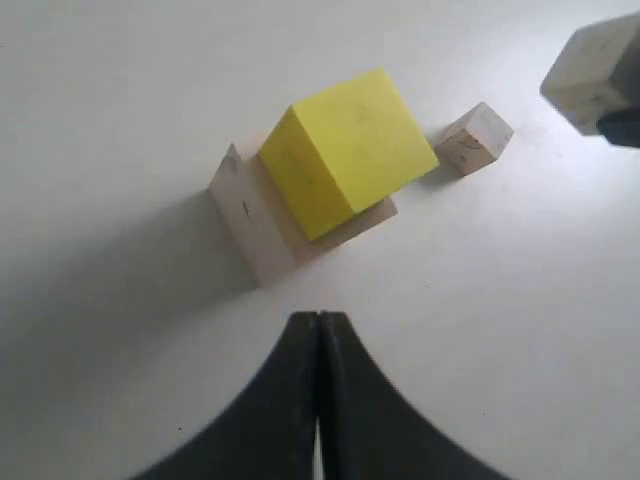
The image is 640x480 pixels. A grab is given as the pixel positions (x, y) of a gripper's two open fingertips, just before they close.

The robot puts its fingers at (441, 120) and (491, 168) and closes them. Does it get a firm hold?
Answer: Yes

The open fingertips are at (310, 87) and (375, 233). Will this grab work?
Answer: Yes

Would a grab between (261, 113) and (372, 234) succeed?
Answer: Yes

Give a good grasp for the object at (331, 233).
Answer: [[264, 121], [403, 209]]

